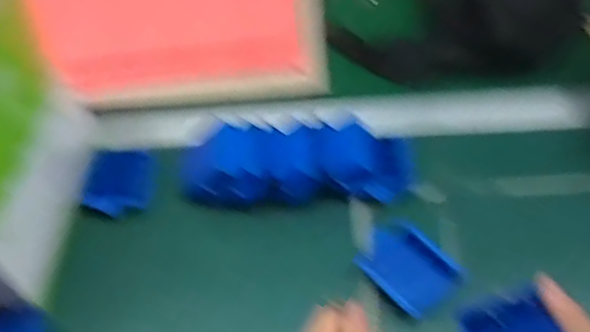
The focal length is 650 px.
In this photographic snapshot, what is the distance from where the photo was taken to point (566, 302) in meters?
0.45

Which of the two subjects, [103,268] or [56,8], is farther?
[56,8]

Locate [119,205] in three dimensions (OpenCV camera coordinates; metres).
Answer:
(-0.173, 0.039, 0.641)

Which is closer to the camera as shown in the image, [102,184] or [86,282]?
[86,282]

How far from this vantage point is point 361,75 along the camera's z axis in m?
0.72

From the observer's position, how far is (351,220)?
2.041 feet

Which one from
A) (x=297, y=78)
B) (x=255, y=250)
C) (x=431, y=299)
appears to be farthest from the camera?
(x=297, y=78)

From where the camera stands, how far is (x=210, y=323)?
0.58m

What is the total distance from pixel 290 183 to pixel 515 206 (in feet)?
0.71

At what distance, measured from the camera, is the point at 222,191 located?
24.68 inches

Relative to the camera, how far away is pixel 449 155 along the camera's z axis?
650 millimetres

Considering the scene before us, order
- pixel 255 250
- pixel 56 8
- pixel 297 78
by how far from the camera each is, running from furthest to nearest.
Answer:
pixel 56 8 → pixel 297 78 → pixel 255 250

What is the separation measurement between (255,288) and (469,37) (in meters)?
0.36

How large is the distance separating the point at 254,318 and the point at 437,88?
0.33m

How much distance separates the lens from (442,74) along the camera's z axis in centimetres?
72.2

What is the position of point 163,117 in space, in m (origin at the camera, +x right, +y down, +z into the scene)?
(-0.146, -0.054, 0.722)

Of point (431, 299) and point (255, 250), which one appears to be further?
point (255, 250)

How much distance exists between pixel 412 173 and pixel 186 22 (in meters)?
0.49

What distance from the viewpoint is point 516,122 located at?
68.8 cm

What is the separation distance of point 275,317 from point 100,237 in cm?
18.4

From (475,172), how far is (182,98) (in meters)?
0.33

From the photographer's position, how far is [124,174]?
0.66m

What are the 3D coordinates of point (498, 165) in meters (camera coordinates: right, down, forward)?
(0.200, 0.000, 0.639)
